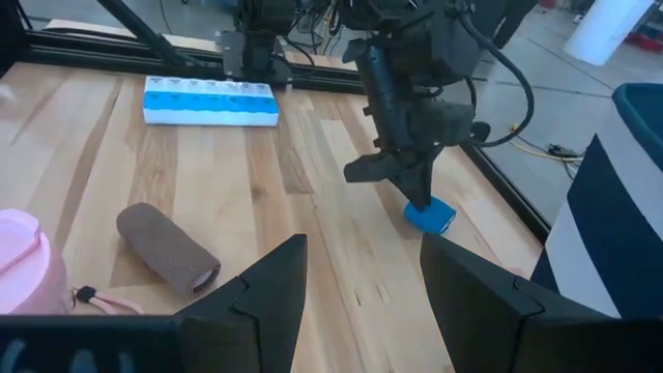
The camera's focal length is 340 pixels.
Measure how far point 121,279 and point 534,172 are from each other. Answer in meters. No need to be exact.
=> Best guess: 2.7 meters.
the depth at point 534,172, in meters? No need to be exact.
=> 2.4 meters, roughly.
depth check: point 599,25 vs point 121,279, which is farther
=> It would be point 599,25.
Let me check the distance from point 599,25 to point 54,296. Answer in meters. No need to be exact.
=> Looks like 5.3 meters.
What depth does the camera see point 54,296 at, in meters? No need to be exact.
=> Looks like 0.2 meters.
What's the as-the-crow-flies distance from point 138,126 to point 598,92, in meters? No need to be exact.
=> I'd say 5.0 meters.
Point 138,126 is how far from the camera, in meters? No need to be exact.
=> 0.5 meters, roughly.
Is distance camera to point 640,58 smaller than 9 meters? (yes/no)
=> Yes.
